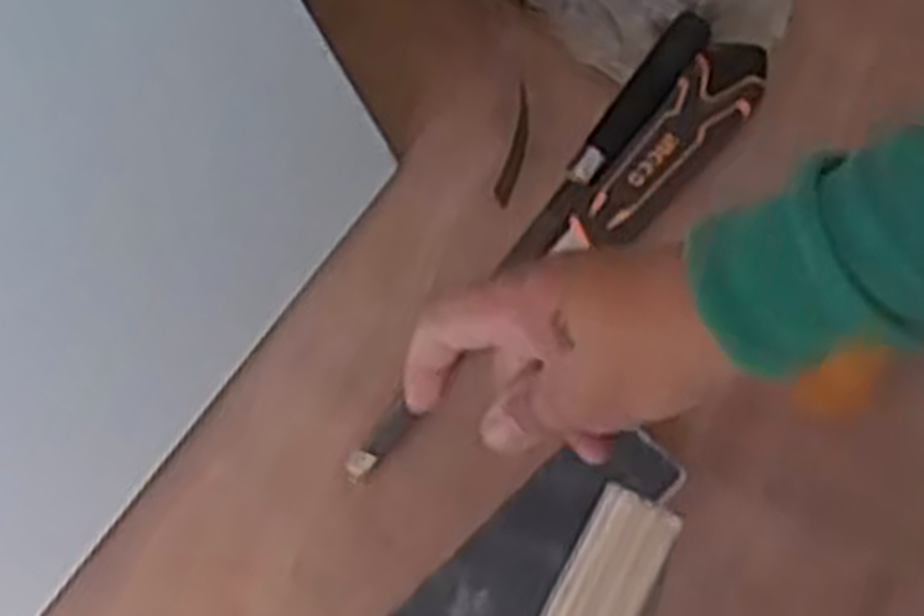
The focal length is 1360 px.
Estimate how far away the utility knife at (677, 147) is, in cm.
78.9
